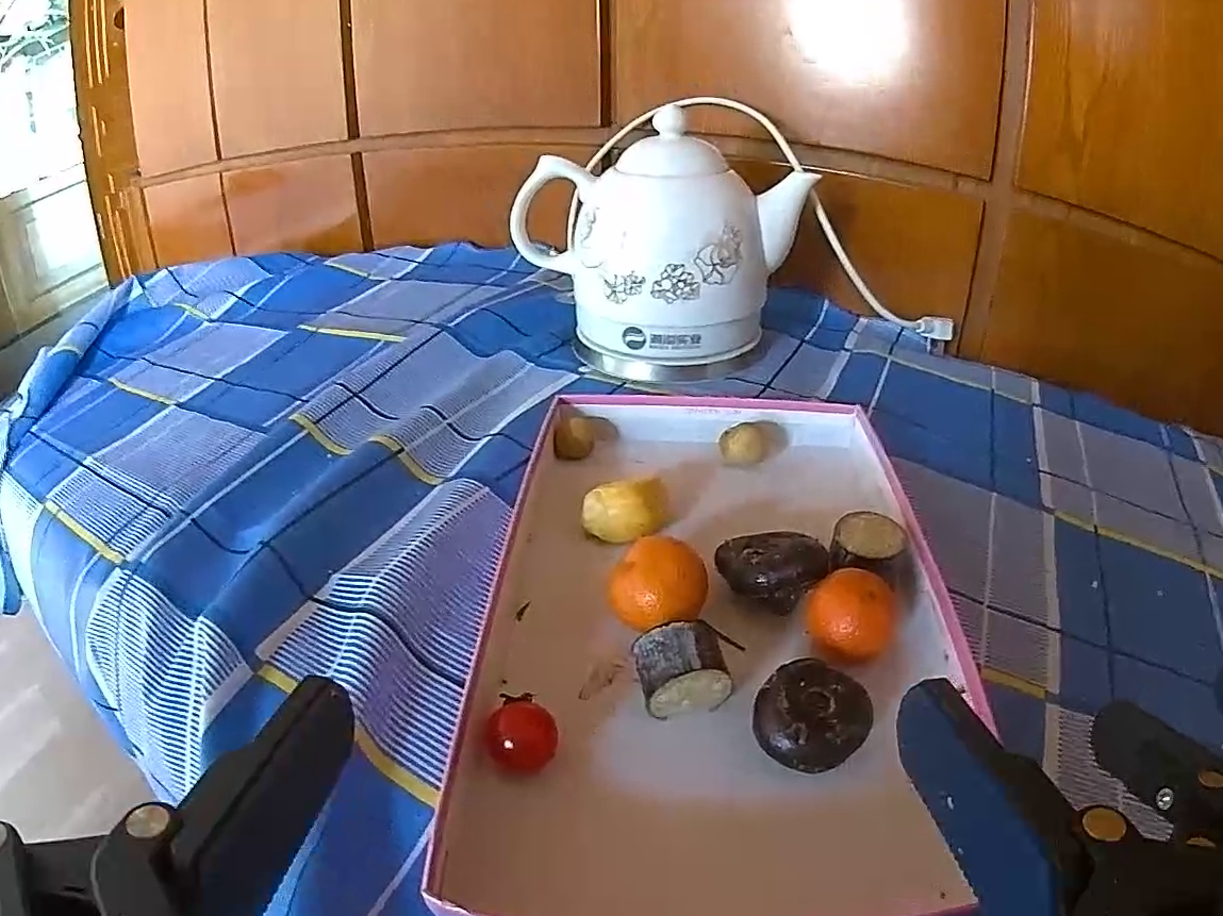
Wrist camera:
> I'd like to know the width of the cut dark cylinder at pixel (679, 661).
Roughly 3.2 centimeters
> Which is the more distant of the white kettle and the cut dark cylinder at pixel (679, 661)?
The white kettle
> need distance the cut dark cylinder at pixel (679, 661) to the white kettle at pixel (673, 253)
Roughly 30.1 centimeters
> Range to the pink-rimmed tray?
Roughly 20.6 centimeters
